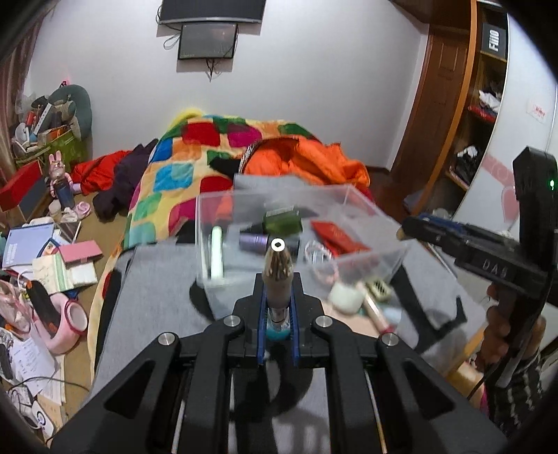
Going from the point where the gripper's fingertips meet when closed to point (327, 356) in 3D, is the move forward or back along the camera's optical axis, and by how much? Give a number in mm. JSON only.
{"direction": "back", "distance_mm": 68}

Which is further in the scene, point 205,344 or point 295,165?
point 295,165

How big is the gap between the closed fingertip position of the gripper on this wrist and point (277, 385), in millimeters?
119

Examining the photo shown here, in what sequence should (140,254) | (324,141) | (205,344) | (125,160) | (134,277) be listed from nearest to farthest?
1. (205,344)
2. (134,277)
3. (140,254)
4. (125,160)
5. (324,141)

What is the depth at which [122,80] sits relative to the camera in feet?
3.241

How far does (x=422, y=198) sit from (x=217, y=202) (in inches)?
59.75

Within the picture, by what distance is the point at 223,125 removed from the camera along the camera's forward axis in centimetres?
80.0

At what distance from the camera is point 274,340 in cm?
20.1

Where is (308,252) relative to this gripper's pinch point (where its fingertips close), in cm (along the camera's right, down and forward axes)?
(4.4, 0.5, 18.5)

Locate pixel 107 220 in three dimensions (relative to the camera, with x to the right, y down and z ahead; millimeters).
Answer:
(-675, -20, 646)

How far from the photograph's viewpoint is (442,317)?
0.231 m

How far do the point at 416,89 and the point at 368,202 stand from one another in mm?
2419

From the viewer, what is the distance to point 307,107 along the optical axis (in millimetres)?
1674

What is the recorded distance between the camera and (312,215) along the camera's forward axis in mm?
375

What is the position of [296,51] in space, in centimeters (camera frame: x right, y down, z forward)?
(13.8, -137.9, 128.9)

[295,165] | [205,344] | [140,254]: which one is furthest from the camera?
[295,165]

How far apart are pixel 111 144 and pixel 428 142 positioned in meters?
2.960

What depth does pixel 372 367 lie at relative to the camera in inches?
2.38

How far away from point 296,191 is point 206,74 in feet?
4.951

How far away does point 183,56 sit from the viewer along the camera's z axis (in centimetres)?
102.4

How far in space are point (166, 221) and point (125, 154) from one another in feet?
2.452

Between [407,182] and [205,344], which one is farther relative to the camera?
[407,182]

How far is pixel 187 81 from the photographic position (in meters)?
1.221

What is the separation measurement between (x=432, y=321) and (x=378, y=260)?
138 millimetres

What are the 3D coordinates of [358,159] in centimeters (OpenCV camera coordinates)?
(90.1, -75.5, 223.8)

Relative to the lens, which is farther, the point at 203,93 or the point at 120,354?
the point at 203,93

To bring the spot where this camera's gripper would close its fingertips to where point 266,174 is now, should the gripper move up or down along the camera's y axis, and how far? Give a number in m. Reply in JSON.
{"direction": "up", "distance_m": 0.164}
